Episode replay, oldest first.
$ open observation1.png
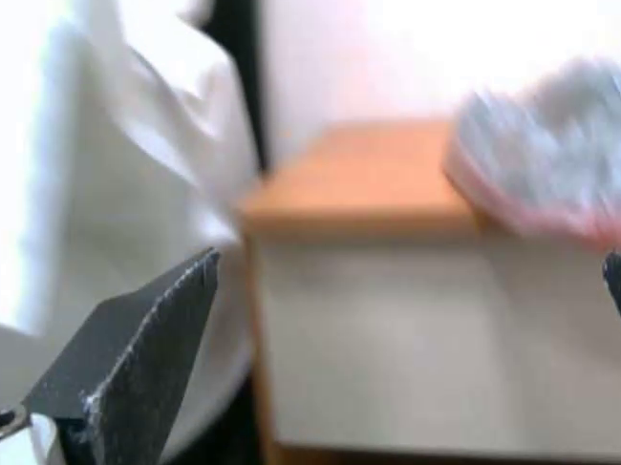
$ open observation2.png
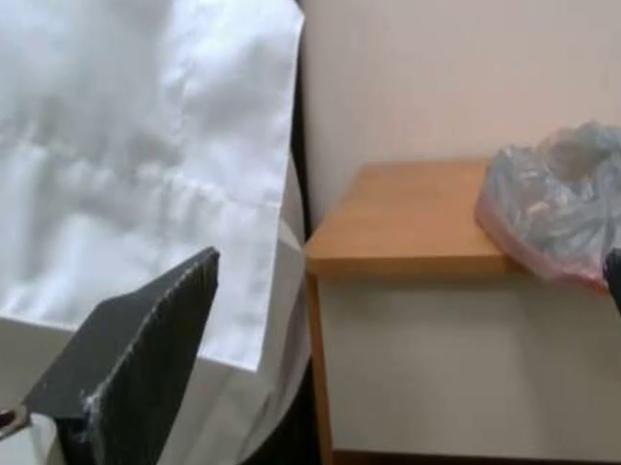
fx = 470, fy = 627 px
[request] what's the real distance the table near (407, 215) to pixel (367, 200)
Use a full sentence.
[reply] The Euclidean distance from the table near (407, 215) to pixel (367, 200) measures 0.081 m.
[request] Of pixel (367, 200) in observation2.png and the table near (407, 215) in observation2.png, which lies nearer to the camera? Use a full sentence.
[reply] Of pixel (367, 200) in observation2.png and the table near (407, 215) in observation2.png, the lower depth value goes to the table near (407, 215) in observation2.png.
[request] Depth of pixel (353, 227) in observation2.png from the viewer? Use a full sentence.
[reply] Pixel (353, 227) in observation2.png has a depth from the camera of 0.473 m.
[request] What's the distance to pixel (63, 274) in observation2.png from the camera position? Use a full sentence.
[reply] Pixel (63, 274) in observation2.png lies at roughly 0.168 m from the camera.
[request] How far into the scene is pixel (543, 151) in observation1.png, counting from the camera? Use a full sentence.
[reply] The z-distance from the camera to pixel (543, 151) in observation1.png is 0.261 m.
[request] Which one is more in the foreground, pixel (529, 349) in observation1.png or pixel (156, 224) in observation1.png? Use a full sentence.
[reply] From the camera's viewpoint, the closer of pixel (529, 349) in observation1.png and pixel (156, 224) in observation1.png is pixel (156, 224) in observation1.png.
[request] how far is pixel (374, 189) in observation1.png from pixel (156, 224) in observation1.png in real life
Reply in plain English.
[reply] Straight-line distance, pixel (156, 224) in observation1.png to pixel (374, 189) in observation1.png: 0.186 m.
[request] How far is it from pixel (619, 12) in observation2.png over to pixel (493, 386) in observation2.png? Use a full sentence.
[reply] Pixel (493, 386) in observation2.png lies at a distance from pixel (619, 12) in observation2.png of about 0.449 m.
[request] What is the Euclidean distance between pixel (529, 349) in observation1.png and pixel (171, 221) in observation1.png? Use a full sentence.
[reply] The actual distance between pixel (529, 349) in observation1.png and pixel (171, 221) in observation1.png is close to 0.255 m.
